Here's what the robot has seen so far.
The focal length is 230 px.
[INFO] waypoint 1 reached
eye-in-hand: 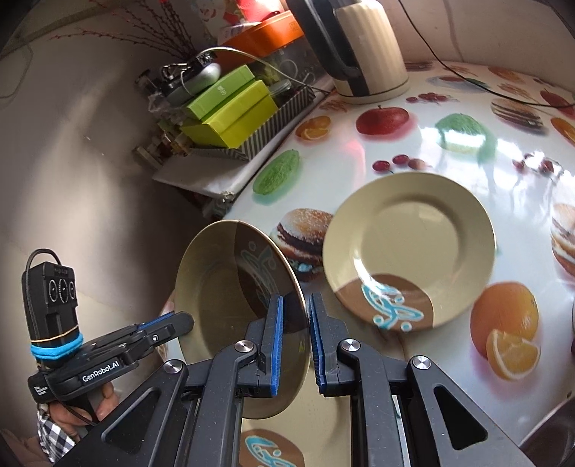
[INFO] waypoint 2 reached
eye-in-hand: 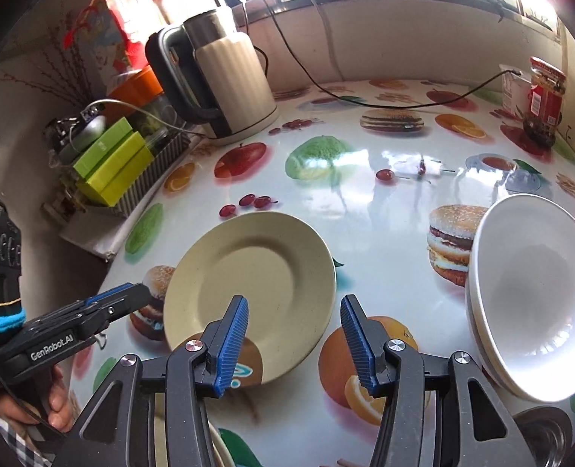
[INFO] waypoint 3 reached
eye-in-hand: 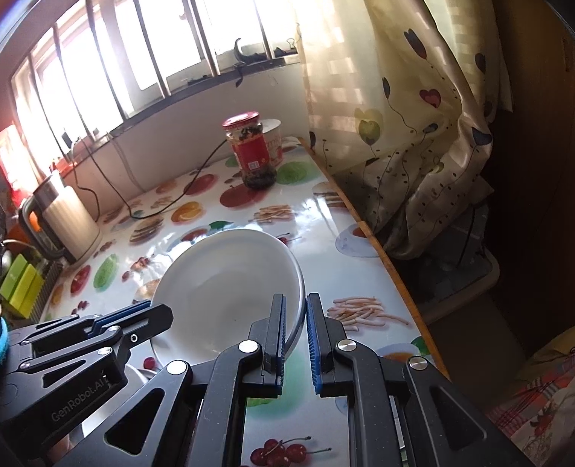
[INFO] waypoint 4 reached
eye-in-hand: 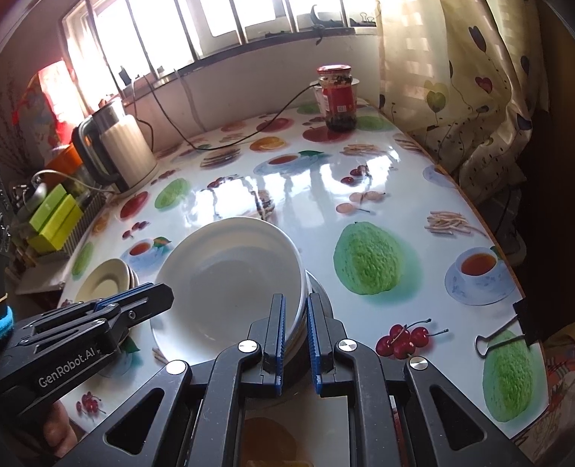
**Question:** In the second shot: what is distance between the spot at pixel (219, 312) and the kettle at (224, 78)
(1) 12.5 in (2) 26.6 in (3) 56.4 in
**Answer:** 1

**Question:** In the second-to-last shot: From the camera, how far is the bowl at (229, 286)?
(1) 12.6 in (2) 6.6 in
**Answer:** 2

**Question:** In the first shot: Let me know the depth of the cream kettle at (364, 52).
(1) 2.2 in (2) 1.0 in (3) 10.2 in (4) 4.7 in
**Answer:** 3

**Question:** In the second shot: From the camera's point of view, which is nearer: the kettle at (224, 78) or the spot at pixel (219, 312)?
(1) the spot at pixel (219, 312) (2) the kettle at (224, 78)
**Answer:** 1

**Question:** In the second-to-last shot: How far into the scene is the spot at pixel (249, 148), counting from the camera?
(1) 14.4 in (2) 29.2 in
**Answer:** 1

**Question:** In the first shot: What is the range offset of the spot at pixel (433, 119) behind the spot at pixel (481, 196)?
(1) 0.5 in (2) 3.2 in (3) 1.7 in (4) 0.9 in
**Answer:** 2

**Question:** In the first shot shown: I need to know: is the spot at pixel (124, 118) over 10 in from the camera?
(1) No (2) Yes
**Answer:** 2

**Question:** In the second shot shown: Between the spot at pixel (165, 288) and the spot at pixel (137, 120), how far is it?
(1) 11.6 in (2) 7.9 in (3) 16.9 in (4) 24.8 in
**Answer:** 3

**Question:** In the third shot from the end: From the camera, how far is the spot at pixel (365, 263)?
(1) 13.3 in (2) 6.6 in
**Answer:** 2

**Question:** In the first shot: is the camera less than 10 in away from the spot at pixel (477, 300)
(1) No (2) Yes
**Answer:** 2

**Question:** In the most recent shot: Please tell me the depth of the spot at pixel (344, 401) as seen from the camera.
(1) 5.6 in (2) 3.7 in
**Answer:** 1

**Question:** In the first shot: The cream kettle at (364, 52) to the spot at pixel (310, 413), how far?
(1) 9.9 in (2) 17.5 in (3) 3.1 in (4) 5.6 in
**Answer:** 2

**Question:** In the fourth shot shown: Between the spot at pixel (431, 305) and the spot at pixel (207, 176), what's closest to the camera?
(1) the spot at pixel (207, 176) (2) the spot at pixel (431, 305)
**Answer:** 2

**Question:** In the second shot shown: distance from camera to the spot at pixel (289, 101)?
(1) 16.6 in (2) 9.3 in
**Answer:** 1

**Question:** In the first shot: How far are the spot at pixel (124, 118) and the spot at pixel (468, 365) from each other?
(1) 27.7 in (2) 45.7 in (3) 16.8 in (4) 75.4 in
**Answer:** 2

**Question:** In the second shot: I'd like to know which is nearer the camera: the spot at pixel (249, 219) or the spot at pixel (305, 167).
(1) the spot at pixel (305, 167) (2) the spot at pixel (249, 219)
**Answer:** 2

